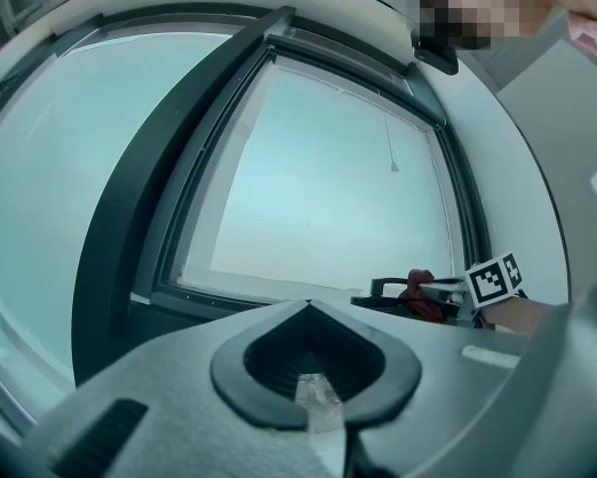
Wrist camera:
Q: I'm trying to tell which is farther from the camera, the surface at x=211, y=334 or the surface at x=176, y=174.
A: surface at x=176, y=174
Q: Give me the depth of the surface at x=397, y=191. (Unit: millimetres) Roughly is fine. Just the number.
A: 465
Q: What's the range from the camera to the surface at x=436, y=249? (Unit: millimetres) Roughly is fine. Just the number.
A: 472
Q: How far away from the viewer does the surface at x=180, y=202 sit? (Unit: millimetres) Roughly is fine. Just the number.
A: 236
